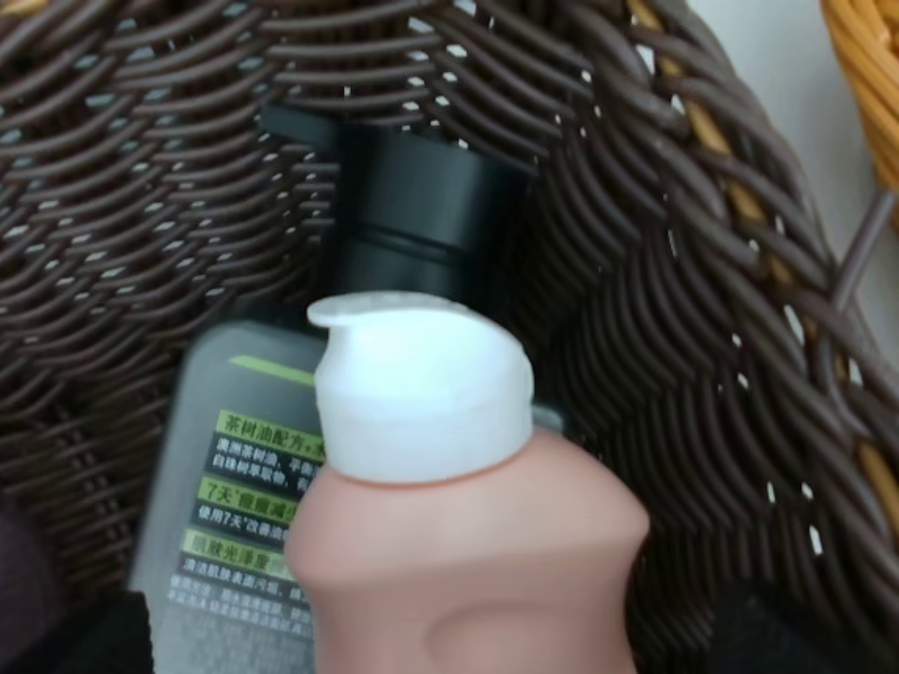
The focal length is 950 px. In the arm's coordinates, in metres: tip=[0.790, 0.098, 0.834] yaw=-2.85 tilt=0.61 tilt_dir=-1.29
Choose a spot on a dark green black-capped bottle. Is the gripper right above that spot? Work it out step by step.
Dark green black-capped bottle: pixel (247, 520)
Where the gripper would land: (431, 614)
Error right in the image: about -0.026 m
Error up in the image: about 0.013 m
Image right, in the arm's axes = (cos(yaw), sin(yaw)) = (cos(-2.85), sin(-2.85)) = (-0.958, -0.287)
Image up, in the arm's axes = (-sin(yaw), cos(yaw)) = (0.287, -0.958)
Move = error right * image right + error up * image up = -0.026 * (-0.958, -0.287) + 0.013 * (0.287, -0.958) = (0.029, -0.005) m
Goal = tip + move = (0.790, 0.098) + (0.029, -0.005) = (0.819, 0.093) m
Distance to move = sqrt(0.029^2 + (-0.005)^2) = 0.029 m
Lined up (within 0.02 m)? 0.029 >= 0.02, so no
